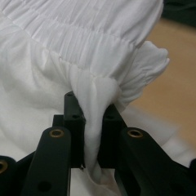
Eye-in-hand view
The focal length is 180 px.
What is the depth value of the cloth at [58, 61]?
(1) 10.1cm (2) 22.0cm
1

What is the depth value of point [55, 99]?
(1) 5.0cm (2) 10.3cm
2

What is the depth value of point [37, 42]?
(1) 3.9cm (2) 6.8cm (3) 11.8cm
3

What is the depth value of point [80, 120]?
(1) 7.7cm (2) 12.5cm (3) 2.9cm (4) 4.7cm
1

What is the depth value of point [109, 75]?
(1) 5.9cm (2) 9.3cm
2

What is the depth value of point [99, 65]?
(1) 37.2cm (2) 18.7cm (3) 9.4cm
3

